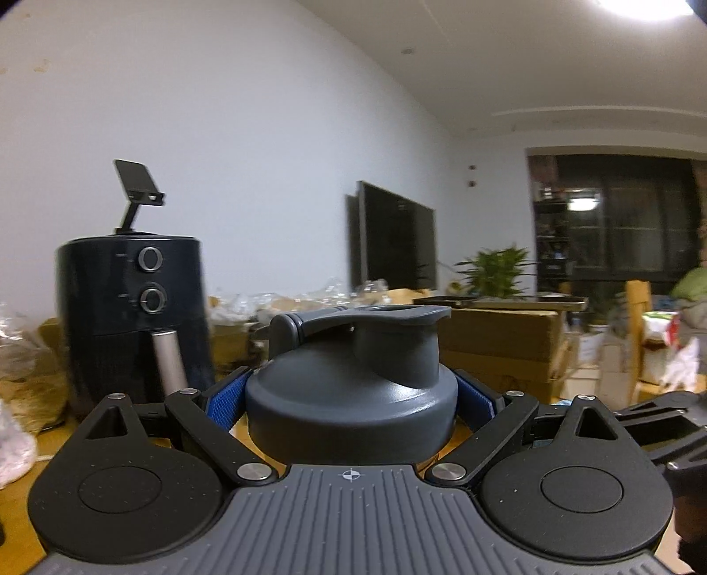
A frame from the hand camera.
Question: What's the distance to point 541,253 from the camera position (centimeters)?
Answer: 285

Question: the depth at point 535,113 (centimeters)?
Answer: 226

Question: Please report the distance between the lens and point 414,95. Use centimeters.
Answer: 220

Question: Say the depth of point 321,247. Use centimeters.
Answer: 144

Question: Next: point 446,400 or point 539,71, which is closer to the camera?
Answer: point 446,400

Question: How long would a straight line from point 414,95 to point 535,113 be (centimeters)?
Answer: 116

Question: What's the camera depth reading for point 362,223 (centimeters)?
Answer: 154

